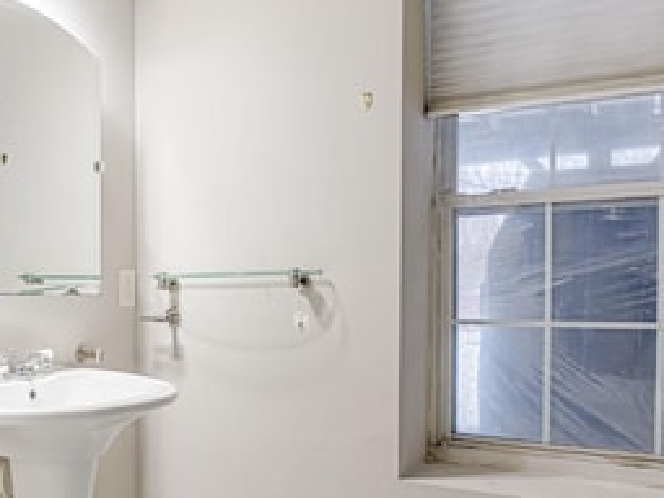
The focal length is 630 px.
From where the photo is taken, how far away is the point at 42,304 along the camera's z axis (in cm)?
171

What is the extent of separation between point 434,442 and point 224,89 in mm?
1251

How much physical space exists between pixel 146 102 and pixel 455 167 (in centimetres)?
102

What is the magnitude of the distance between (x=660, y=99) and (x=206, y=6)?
130 centimetres

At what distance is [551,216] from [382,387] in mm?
663

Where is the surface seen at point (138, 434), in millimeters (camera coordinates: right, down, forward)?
(-674, 644, 2036)

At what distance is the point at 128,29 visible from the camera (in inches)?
83.8

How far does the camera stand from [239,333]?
76.1 inches

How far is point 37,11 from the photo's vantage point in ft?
5.78

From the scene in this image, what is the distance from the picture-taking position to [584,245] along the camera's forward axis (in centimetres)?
186

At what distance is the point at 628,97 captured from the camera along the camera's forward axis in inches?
71.9

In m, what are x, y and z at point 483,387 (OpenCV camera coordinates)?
(0.42, 0.42, 1.93)

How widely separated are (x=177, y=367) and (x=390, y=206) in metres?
0.85

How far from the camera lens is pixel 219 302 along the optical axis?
1966mm

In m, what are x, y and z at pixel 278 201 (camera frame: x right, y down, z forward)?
(-0.18, -0.13, 1.91)

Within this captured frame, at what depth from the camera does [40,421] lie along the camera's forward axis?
118cm

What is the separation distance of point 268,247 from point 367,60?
0.58 meters

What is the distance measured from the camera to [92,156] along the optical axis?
193cm
